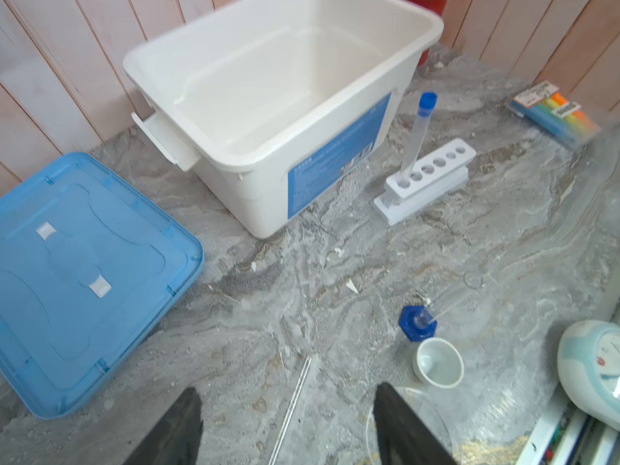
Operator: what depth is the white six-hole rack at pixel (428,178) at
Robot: 0.403 metres
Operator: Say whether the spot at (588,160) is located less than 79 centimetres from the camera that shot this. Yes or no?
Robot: Yes
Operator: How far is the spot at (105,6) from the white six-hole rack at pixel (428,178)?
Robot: 0.520 metres
